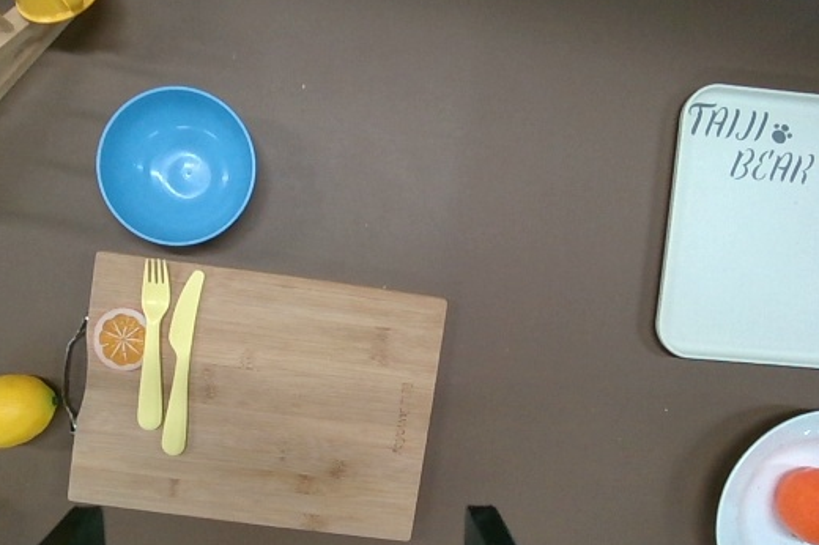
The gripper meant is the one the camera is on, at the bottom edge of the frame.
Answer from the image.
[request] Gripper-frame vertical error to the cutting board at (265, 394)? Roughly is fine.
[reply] Down: 0.07 m.
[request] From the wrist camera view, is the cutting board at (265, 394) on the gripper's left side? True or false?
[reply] true
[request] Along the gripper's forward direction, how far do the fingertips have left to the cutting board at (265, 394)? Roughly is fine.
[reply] About 0.41 m.
